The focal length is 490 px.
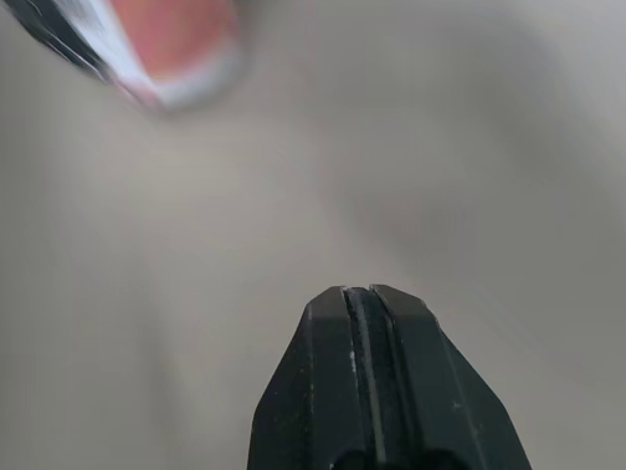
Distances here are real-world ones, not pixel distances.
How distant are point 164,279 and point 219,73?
83mm

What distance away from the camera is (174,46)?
0.561ft

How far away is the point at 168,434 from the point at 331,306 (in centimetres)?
8.8

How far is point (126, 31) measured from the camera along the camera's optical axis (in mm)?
160

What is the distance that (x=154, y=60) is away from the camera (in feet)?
0.561

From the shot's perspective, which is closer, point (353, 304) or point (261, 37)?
point (353, 304)

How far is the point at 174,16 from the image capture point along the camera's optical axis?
0.541 ft

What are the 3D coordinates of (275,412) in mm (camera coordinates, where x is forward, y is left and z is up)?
(63, 5, -23)

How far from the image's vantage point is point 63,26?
0.549ft

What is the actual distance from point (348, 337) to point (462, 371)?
17 millimetres

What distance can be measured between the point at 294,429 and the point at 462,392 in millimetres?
22

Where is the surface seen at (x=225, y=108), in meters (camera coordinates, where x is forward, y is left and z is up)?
(0.184, 0.033, 0.047)

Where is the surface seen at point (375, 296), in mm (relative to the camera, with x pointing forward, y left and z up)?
(79, -10, -10)

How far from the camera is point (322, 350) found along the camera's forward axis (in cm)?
6.7

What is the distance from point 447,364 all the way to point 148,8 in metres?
0.148

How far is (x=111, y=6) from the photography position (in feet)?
0.502

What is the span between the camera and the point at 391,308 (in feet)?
0.242

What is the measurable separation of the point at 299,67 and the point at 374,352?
147 millimetres

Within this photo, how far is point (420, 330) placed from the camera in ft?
0.229
